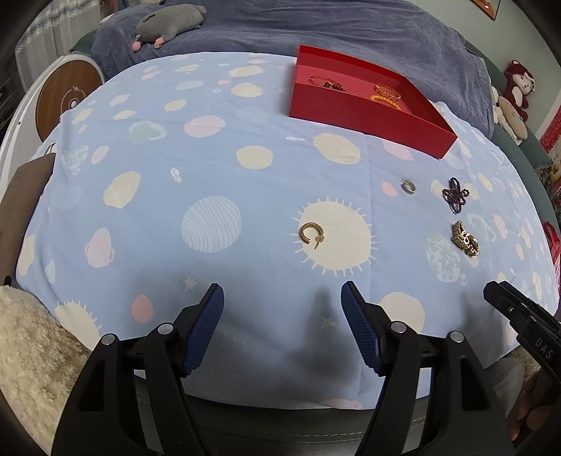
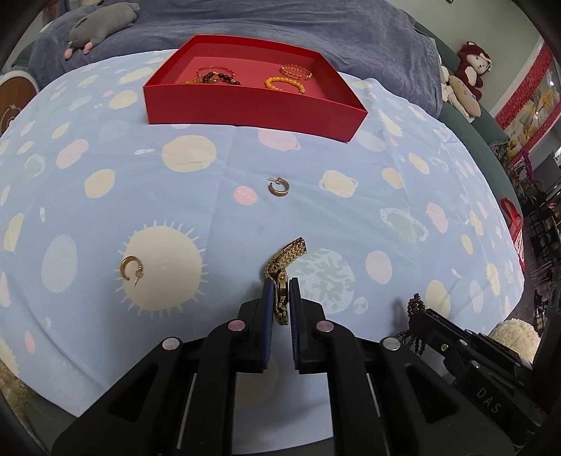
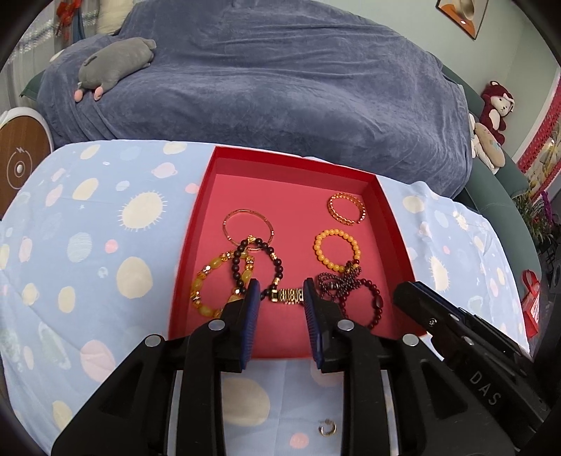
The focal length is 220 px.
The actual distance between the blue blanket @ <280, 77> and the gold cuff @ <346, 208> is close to 76.9 cm.
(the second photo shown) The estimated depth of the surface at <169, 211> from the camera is 14.8 cm.
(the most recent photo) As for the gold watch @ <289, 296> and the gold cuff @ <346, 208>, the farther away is the gold cuff.
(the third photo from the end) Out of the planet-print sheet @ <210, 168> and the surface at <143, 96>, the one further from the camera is the surface at <143, 96>.
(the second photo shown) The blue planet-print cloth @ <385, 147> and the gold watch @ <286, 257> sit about 23.2 cm from each other.
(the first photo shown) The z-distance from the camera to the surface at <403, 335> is 6.7 cm.
